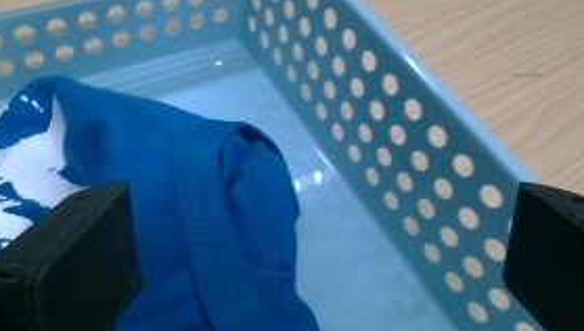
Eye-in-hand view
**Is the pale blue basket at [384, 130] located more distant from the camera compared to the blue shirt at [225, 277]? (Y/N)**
Y

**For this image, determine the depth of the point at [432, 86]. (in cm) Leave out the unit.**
17.4

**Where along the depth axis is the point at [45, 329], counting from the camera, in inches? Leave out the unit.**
2.4

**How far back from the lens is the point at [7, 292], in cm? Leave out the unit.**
5.8

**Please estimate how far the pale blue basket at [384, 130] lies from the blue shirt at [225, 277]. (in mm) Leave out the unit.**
108

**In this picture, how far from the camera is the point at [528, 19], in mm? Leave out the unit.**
369

